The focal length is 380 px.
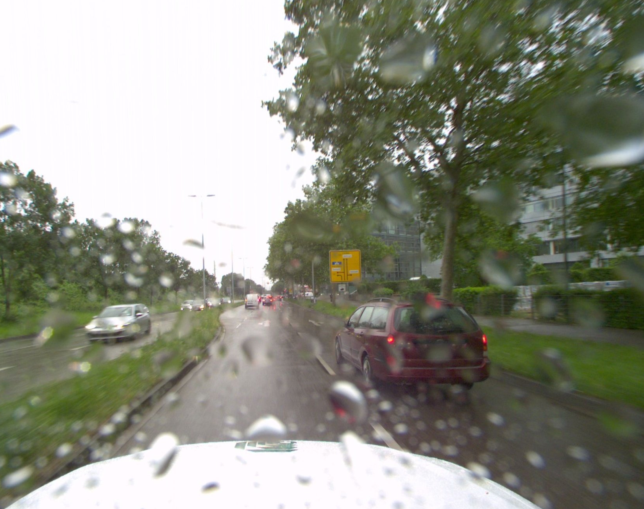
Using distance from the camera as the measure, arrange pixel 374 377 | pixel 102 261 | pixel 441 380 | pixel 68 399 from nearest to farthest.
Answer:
pixel 68 399, pixel 441 380, pixel 374 377, pixel 102 261

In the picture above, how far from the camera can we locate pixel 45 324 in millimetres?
21402

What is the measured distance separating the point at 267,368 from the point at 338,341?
1.76 meters

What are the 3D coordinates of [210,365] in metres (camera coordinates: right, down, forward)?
(-2.53, 2.46, 8.02)

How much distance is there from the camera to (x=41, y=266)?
20.4 metres

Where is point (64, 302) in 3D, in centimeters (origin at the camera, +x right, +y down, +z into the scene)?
(-2731, 489, 3613)

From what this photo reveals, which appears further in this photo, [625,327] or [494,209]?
[494,209]

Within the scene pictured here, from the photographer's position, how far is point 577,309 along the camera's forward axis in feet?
62.5

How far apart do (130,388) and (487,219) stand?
17067mm

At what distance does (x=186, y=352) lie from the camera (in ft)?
27.8

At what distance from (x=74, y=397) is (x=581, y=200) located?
17925mm

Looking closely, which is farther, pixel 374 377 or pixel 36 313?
pixel 36 313

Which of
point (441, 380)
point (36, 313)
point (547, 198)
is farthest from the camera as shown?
point (36, 313)

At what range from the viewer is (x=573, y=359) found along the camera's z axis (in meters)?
7.88

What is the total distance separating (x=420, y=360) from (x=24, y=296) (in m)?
28.4

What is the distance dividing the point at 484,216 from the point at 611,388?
16.0 m

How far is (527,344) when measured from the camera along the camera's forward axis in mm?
9643

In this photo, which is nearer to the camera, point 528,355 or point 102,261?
point 528,355

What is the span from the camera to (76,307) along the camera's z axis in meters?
34.7

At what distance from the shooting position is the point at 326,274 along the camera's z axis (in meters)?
32.7

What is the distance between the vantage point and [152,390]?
5.31m

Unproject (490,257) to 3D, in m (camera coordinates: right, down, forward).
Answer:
(15.09, 0.48, 38.10)

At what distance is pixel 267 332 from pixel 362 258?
76.4 feet
